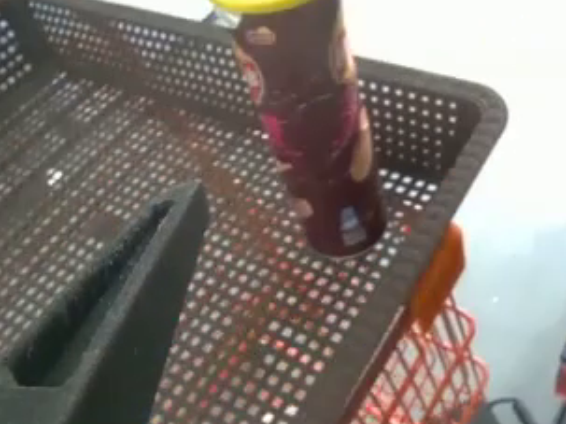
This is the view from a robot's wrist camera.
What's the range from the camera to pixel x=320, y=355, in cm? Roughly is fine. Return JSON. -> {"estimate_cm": 38}
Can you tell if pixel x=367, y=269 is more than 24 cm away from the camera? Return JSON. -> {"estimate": true}
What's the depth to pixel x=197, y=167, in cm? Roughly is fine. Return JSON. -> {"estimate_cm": 51}
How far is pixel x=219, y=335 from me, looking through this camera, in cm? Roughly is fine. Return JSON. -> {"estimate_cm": 41}
